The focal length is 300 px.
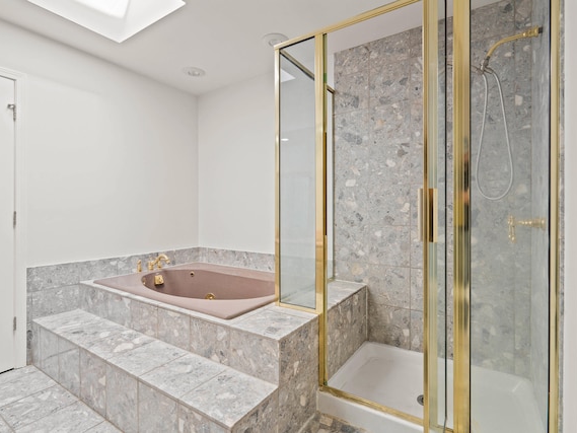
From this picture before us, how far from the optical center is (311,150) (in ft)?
6.04

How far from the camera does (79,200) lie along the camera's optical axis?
8.25 feet

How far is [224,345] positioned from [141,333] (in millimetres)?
744

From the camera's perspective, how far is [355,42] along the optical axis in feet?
7.39

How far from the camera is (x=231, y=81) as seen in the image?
10.3 ft

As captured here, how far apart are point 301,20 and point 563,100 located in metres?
1.88

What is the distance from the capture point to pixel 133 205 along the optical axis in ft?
9.51

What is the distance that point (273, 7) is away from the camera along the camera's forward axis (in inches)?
78.2

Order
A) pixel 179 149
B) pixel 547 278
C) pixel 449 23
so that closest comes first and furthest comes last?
pixel 547 278 → pixel 449 23 → pixel 179 149

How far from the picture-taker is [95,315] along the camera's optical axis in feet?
7.59

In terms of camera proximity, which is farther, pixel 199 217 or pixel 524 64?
pixel 199 217

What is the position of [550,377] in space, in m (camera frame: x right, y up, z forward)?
(0.62, -0.38, 0.72)

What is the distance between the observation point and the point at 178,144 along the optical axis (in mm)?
3310

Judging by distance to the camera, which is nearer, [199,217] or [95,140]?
[95,140]

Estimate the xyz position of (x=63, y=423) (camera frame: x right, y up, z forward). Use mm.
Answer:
(-1181, -1085, 1595)

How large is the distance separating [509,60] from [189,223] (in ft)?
10.3

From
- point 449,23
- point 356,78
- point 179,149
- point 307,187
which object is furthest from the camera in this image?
point 179,149

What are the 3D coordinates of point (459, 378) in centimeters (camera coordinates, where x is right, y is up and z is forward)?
(47, -45, 83)

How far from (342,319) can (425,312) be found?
0.97 meters

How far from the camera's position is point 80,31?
7.31 ft

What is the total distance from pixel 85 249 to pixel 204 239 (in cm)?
118

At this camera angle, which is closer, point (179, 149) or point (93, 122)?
point (93, 122)

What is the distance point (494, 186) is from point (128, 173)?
2914 mm
